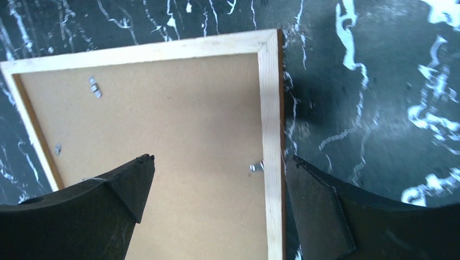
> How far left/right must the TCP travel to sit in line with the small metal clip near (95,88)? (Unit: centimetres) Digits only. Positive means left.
14.4
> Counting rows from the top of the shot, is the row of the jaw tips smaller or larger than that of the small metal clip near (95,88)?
larger
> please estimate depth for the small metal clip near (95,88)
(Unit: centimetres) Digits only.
26.5
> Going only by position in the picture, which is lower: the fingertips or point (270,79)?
the fingertips
